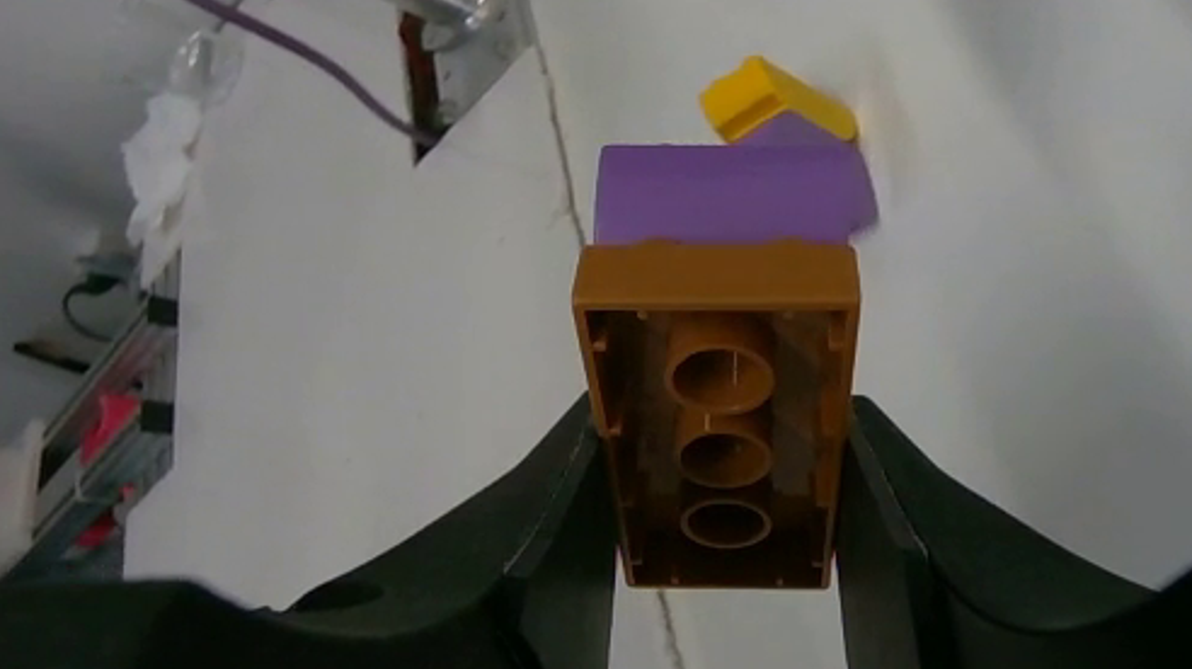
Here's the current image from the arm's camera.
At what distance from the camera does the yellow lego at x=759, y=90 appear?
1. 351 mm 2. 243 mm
1
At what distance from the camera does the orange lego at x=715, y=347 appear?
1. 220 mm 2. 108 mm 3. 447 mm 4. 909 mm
2
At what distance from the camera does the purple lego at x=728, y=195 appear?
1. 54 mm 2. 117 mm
2
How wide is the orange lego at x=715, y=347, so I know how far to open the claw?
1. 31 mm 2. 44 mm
1
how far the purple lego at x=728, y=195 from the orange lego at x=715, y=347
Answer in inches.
0.8 in.
